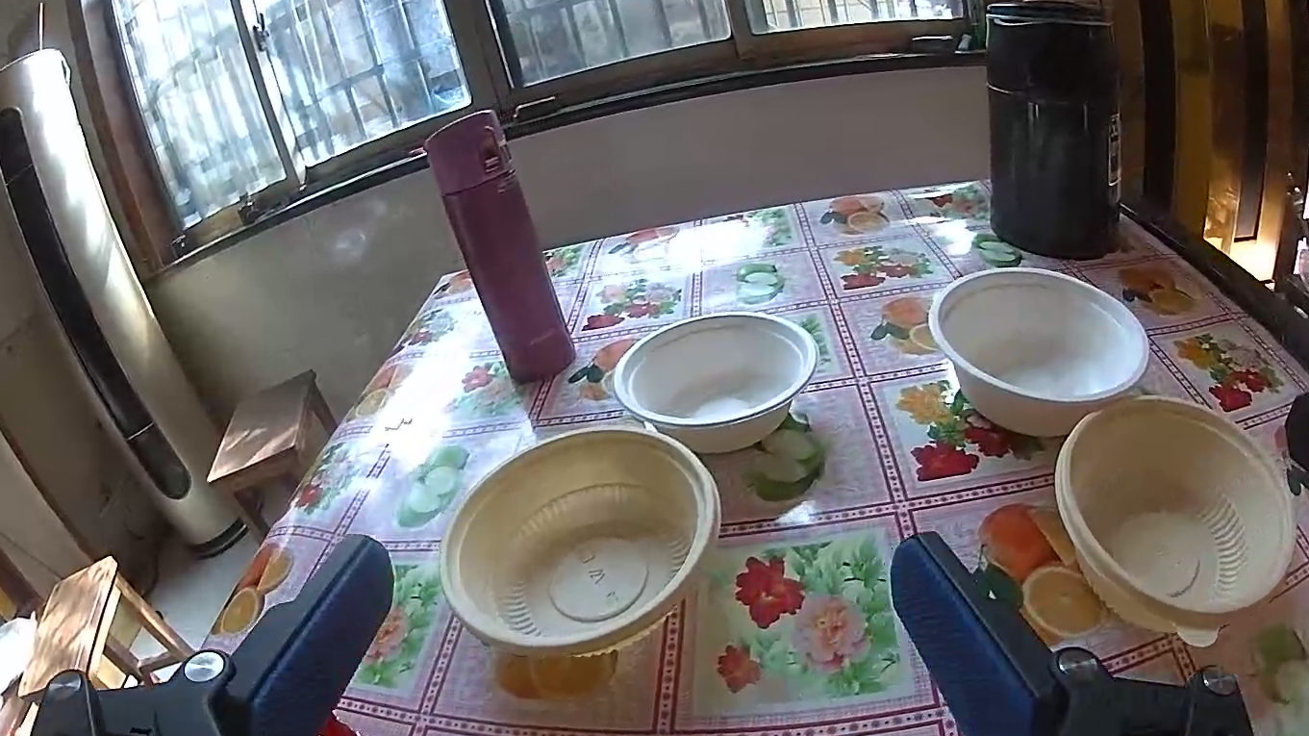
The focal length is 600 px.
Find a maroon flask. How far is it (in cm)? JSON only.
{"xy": [468, 152], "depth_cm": 40.0}
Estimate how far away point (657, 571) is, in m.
0.303
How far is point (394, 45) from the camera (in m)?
1.305
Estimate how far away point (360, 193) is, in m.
1.361
